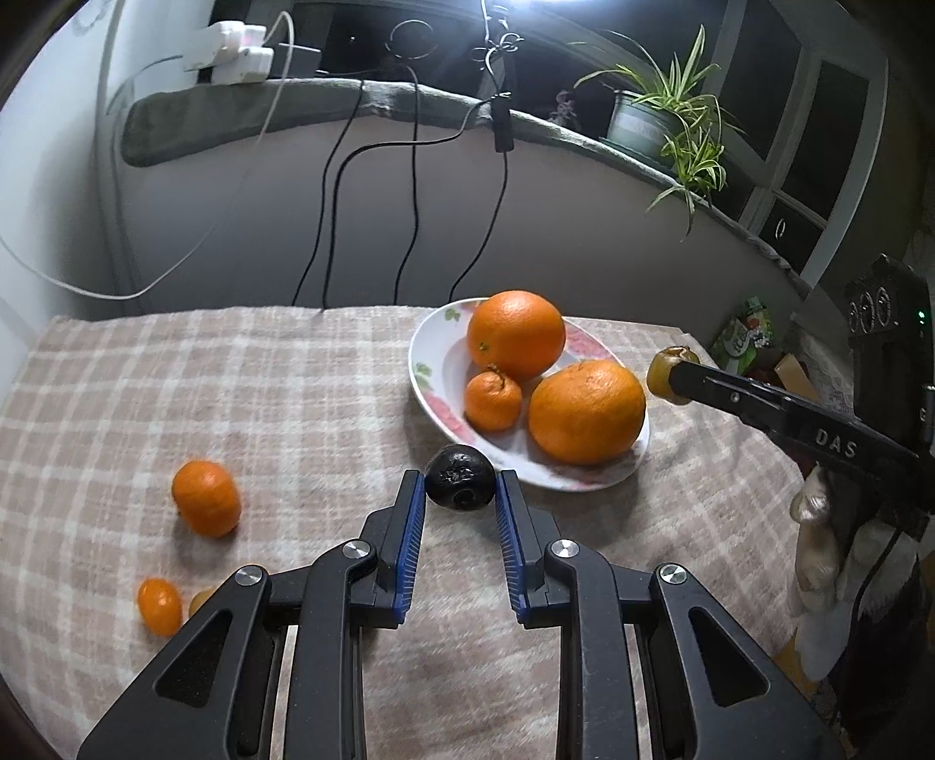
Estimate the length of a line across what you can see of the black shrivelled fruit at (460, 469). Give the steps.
Real size ≈ 2.3 cm
Edges: (460, 444), (460, 511)
Size in the image = 511 − 444 = 67 px
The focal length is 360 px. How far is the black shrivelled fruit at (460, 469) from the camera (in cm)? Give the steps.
Distance = focal length × real size ÷ size in the image = 360 × 2.3 ÷ 67 = 12.4 cm
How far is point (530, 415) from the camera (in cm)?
21.6
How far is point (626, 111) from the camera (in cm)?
40.1
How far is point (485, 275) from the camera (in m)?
0.47
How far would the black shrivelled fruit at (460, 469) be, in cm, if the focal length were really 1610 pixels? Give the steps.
Distance = focal length × real size ÷ size in the image = 1610 × 2.3 ÷ 67 = 55.3 cm
